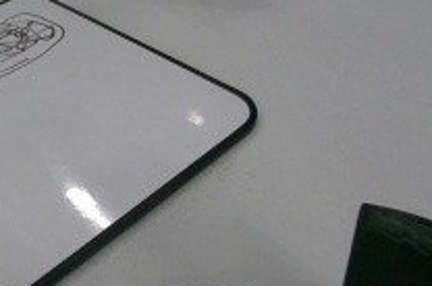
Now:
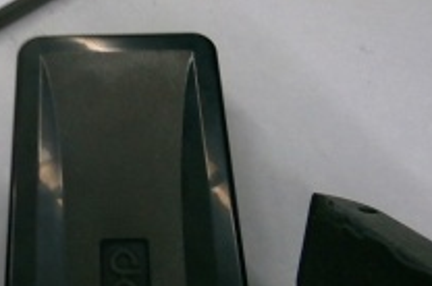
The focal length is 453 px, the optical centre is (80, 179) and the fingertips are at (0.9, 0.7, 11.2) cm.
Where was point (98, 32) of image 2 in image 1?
out of view
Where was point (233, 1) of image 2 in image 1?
[245, 237]
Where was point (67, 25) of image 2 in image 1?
[110, 274]
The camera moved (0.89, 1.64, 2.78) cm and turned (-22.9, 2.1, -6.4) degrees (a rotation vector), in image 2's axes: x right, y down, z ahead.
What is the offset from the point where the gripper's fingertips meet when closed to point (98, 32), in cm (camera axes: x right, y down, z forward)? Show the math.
Match in image 1: out of view, so can't triangulate
Depth by eye ≈ 14.1 cm
Right of the camera = (x − centre x) × depth / focal length = (98 − 80) × 14.1 / 453 = 0.6 cm
Down from the camera = (y − centre y) × depth / focal length = (32 − 179) × 14.1 / 453 = -4.6 cm
From the fingertips = (right, down, depth) − fingertips = (0.6, -4.6, 14.1) − (0.9, 0.7, 11.2) = (-0.3, -5.3, 2.9) cm
Would the fingertips close on that exact spot? no
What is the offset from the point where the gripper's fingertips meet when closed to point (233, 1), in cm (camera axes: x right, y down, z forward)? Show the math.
Match in image 1: (245, 237)
Lens distortion: small
With the camera's turn undone = (245, 237) rotated by (22.9, -2.1, 6.4) degrees = (232, 71)
Disparity in y = 71 − 1 = 70 px
Pixels from centre = 71 − 179 = -108 px
Depth = (focal length × move down − pixels from centre × move ahead) / disparity = (453 × 1.64 − (-108) × 2.78) / 70 = (742.92 − (-300.24)) / 70 = 1043.16 / 70 = 14.9 cm
Right of the camera = (x − centre x) × depth / focal length = (233 − 80) × 14.9 / 453 = 5.0 cm
Down from the camera = (y − centre y) × depth / focal length = (1 − 179) × 14.9 / 453 = -5.9 cm
From the fingertips = (right, down, depth) − fingertips = (5.0, -5.9, 14.9) − (0.9, 0.7, 11.2) = (4.1, -6.6, 3.7) cm
Would the fingertips close on that exact spot? no
